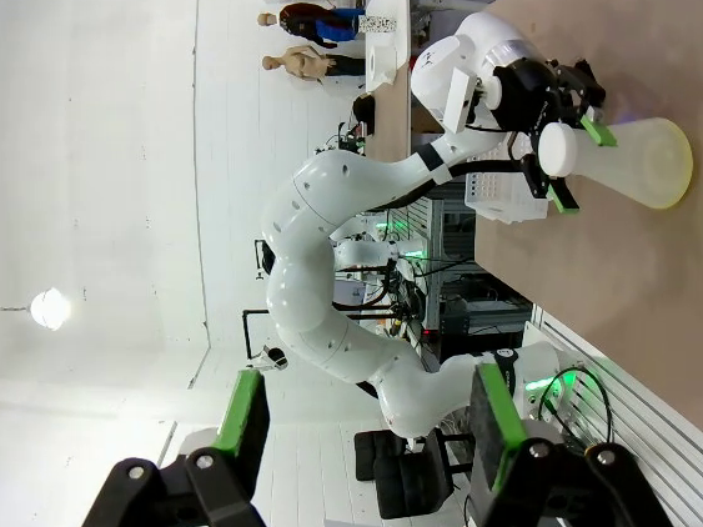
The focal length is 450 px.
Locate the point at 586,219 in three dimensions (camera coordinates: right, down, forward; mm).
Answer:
(343, -65, 600)

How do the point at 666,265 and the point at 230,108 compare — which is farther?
the point at 230,108

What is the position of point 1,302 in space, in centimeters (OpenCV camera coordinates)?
(-392.8, 42.9, 399.9)

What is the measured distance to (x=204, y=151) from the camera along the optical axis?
4.180 meters

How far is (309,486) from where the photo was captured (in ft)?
9.218

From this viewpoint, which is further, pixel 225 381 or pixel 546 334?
pixel 225 381

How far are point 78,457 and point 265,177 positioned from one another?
3082mm

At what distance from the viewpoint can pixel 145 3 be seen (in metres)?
3.612

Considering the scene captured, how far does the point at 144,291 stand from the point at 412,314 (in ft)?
11.138

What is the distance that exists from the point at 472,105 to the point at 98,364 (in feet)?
15.619

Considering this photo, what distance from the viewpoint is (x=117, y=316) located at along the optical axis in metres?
4.407

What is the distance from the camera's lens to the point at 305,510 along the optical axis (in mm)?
2587

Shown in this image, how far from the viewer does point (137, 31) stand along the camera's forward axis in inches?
144.99

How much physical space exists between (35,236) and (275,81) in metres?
3.001

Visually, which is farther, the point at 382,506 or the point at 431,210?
the point at 382,506

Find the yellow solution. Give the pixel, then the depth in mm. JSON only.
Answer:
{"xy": [673, 167], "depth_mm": 382}

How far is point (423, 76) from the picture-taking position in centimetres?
52.8

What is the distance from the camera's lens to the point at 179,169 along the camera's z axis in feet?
13.685
